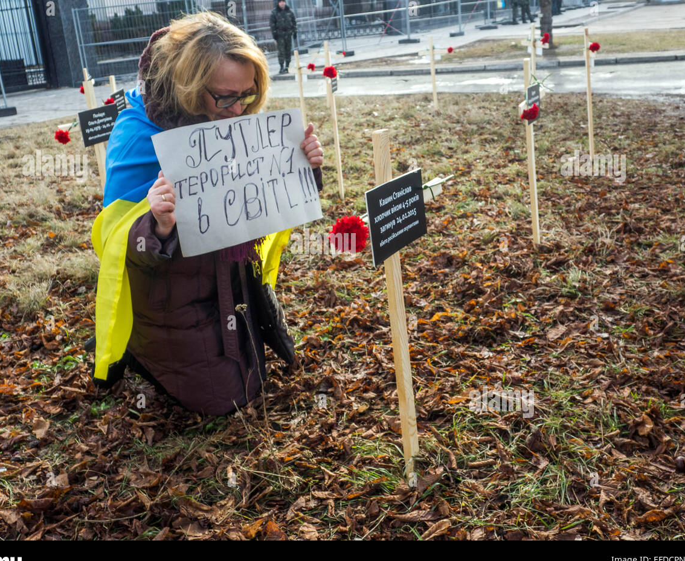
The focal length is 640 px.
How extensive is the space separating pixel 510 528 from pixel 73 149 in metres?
9.08

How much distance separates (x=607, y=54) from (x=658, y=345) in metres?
13.9

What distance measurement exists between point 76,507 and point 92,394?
85 cm

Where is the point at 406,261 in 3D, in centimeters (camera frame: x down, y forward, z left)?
(-14, 469, -47)

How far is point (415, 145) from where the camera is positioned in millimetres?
8169

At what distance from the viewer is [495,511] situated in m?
2.31

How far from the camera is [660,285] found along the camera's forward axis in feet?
12.9

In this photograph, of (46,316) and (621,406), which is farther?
(46,316)

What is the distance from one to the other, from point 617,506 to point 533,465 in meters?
0.34

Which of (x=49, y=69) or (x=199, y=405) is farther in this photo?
(x=49, y=69)

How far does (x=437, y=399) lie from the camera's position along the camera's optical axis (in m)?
2.96

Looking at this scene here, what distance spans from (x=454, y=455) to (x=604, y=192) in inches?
157

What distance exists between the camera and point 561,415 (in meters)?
2.83

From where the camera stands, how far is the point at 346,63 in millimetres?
18722

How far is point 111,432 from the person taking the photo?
2.87m

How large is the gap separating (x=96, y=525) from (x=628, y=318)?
2.88 metres

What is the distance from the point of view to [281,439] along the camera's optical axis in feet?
9.19

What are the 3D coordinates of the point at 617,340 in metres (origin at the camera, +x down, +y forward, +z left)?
(0.31, 3.38, -1.42)

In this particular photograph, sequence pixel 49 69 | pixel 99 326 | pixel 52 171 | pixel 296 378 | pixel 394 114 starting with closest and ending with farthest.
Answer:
pixel 99 326
pixel 296 378
pixel 52 171
pixel 394 114
pixel 49 69

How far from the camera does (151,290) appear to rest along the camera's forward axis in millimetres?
2744

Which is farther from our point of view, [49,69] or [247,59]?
[49,69]

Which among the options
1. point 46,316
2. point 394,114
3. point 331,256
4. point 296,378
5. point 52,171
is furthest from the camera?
point 394,114

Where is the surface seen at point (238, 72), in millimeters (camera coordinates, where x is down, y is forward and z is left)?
(-858, 2619, 429)
